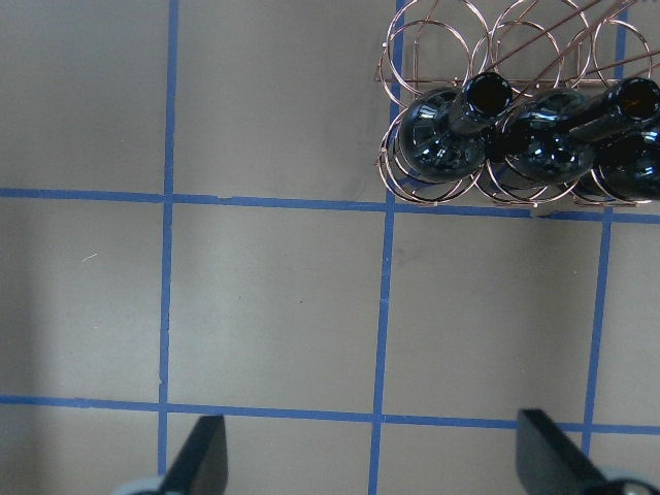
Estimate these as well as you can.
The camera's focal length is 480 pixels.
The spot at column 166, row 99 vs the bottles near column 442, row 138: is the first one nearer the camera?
no
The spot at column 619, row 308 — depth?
approx. 52.8cm
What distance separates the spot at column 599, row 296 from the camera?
approx. 52.8cm
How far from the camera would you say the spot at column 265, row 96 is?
approx. 51.6cm
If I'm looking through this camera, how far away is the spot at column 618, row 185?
approx. 38.9cm
